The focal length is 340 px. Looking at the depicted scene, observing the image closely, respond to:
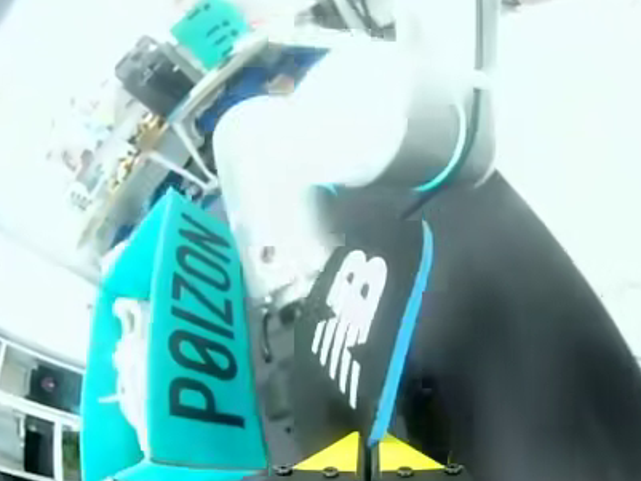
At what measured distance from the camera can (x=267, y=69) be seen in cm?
225.9

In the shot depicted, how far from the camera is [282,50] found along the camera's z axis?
223.1cm

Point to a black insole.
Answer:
(358,315)

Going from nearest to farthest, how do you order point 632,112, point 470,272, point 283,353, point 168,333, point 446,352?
point 446,352 < point 470,272 < point 168,333 < point 283,353 < point 632,112

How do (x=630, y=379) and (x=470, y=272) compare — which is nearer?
(x=630, y=379)

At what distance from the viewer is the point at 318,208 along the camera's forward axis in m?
0.268

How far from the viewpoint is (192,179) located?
99.14 inches

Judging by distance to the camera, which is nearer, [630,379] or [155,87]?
[630,379]

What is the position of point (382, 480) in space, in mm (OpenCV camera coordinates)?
(15, 62, 70)

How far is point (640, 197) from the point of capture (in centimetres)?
84.8

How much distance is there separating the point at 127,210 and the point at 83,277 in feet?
2.560

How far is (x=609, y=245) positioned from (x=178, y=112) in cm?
250.2

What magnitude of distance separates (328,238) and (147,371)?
224 mm

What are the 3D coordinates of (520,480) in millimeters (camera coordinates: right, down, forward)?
(156, 187, 182)

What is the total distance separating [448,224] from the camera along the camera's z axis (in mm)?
357

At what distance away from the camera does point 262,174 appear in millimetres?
271

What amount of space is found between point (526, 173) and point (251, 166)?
131.7 centimetres

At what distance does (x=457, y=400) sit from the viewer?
25.3 centimetres
